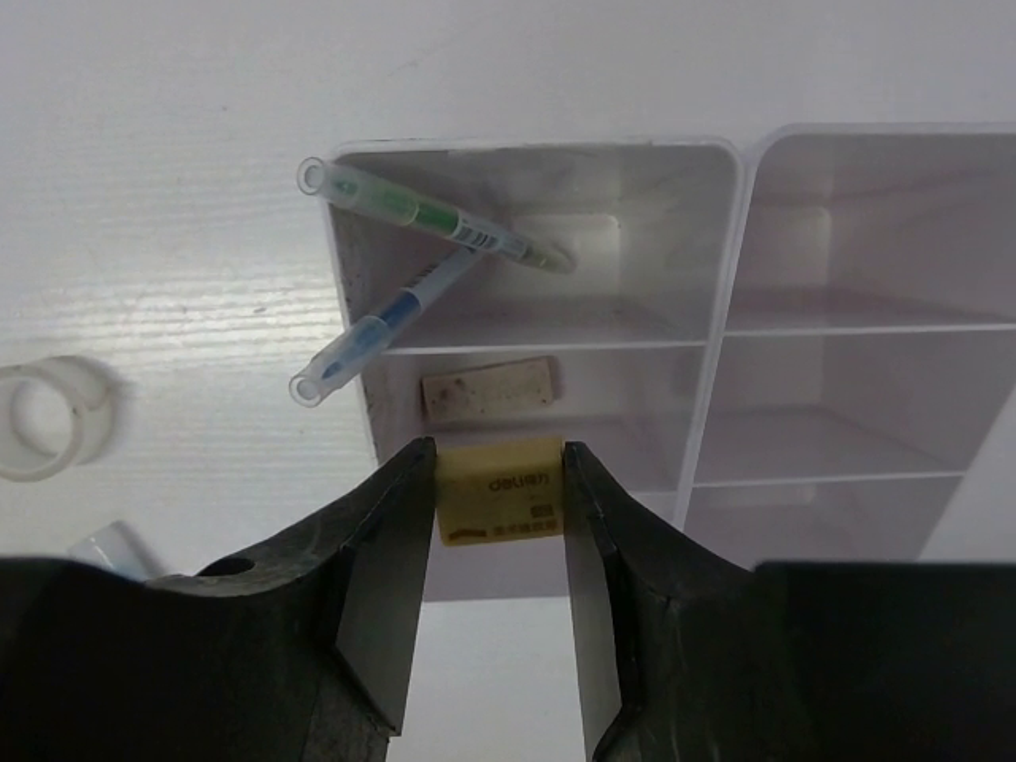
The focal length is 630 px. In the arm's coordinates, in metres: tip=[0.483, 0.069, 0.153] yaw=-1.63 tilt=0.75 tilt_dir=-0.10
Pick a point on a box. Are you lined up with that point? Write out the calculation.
Box: at (723, 238)
Where the gripper would land if it went straight down: (497, 456)
Offset right in the picture ≈ 0.053 m
Offset up in the picture ≈ 0.052 m
Picture right, in the arm's axes = (cos(yaw), sin(yaw)) = (cos(-1.63), sin(-1.63)) = (-0.059, -0.998)
Picture up, in the arm's axes = (-sin(yaw), cos(yaw)) = (0.998, -0.059)
Move = offset right · picture right + offset up · picture up = 0.053 · (-0.059, -0.998) + 0.052 · (0.998, -0.059) = (0.049, -0.056) m
Target = tip + move = (0.483, 0.069) + (0.049, -0.056) = (0.532, 0.013) m
Distance to move = √(0.049² + (-0.056)²) = 0.074 m
Lined up (within 0.02 m)? 0.074 ≥ 0.02, so no
